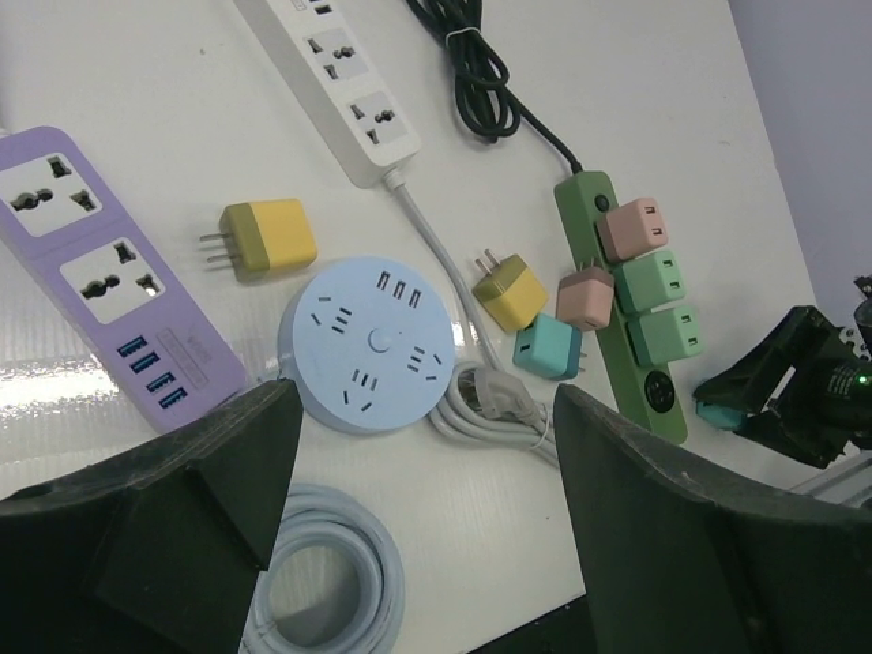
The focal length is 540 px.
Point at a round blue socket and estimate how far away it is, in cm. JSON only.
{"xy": [364, 334], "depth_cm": 31.9}
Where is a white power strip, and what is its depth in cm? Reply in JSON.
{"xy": [304, 34], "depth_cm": 34.1}
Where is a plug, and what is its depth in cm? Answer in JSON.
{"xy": [510, 292], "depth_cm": 38.8}
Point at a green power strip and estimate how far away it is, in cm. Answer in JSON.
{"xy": [643, 388], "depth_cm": 43.6}
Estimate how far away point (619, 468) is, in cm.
9.1
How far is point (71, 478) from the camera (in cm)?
7.9
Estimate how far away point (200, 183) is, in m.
0.315
